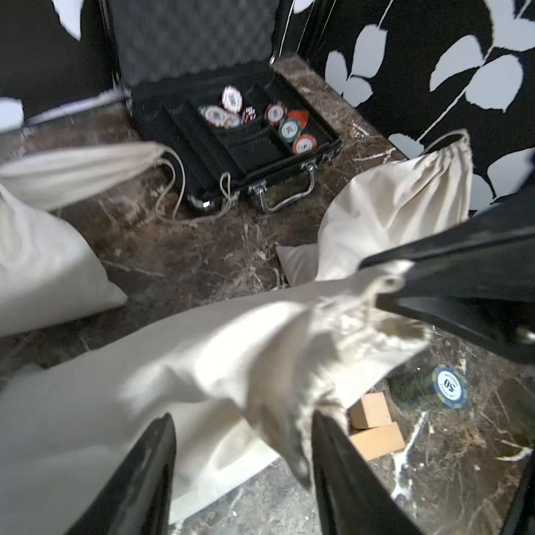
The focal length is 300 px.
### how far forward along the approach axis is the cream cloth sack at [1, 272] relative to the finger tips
About 13.7 cm

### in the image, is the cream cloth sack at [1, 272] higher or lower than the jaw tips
Higher

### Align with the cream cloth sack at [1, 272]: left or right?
Left

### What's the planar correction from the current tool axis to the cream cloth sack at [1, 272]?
Left 18.2 cm / down 2.2 cm

